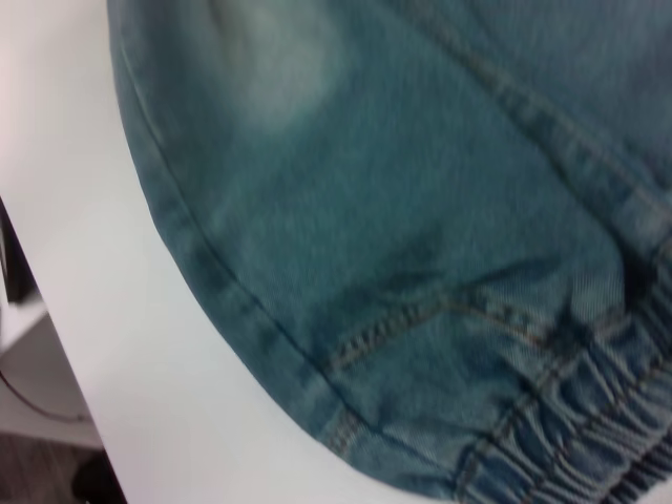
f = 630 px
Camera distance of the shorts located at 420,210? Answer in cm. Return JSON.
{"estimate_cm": 30.7}
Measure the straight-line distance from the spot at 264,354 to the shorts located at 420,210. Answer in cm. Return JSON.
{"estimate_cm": 10.4}
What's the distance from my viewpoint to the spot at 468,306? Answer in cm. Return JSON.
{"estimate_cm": 28.2}
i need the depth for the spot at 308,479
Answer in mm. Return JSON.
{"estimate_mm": 285}
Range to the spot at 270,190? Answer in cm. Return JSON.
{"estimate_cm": 34.7}
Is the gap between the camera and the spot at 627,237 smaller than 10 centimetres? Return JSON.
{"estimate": false}
